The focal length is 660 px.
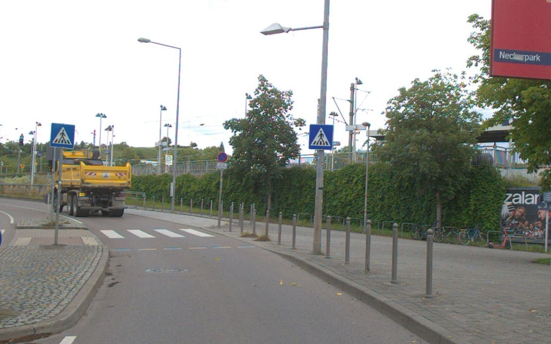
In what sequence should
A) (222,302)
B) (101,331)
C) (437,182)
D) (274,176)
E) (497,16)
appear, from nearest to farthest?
(101,331) < (497,16) < (222,302) < (437,182) < (274,176)

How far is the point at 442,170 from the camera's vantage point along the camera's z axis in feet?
117

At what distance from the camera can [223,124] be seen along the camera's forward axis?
44.2 meters

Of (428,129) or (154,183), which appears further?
(154,183)

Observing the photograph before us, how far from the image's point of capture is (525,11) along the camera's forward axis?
7838 millimetres

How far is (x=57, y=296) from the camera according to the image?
8736 mm

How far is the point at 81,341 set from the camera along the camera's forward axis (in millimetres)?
6747

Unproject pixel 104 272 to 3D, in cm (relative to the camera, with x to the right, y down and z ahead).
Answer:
(-309, 173, 1192)

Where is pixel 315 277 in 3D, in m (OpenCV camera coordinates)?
(0.75, 1.86, 12.15)

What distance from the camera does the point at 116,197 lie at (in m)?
34.0

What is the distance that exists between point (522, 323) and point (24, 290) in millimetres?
6580

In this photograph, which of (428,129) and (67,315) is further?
(428,129)

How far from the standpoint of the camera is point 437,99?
36161 mm

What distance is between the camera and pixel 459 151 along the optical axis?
1452 inches

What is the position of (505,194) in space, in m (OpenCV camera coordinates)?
(12.61, 1.15, 36.02)

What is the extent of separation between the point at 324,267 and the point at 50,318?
6.10m

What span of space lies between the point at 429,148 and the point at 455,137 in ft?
5.93

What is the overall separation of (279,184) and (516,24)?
3891cm

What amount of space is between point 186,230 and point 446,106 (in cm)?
1723

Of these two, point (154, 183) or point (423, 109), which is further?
point (154, 183)

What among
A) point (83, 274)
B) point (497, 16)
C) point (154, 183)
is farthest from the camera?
point (154, 183)

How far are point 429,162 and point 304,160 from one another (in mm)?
12589

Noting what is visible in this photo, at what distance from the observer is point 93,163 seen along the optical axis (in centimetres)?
3765
